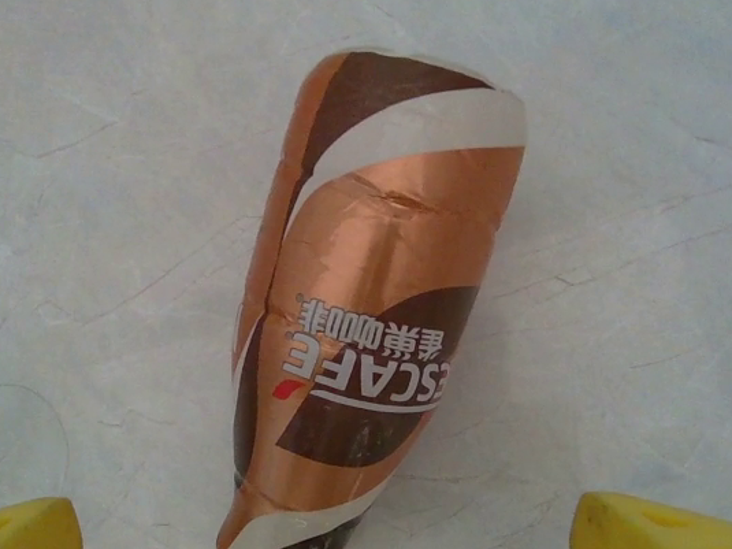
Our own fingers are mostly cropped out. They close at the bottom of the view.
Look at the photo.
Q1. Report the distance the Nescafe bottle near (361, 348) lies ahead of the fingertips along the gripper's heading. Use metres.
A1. approximately 0.036 m

